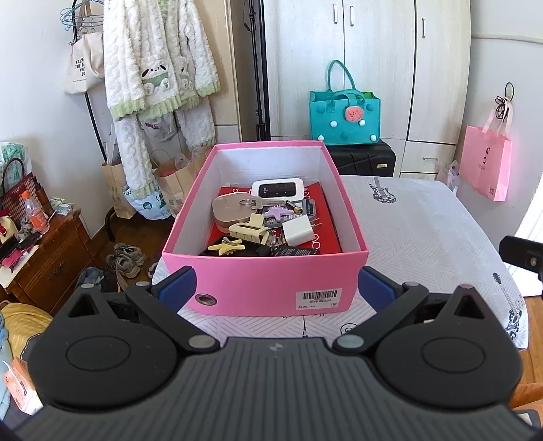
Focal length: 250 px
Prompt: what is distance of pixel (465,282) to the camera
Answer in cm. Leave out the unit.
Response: 30.6

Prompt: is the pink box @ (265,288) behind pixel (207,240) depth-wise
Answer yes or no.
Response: No.

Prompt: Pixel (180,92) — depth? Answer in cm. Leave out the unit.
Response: 89.6

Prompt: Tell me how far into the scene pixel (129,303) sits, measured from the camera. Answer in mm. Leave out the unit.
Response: 78

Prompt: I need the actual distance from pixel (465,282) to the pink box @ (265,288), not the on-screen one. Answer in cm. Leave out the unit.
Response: 31.3

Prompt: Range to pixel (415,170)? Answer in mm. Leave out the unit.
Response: 1283

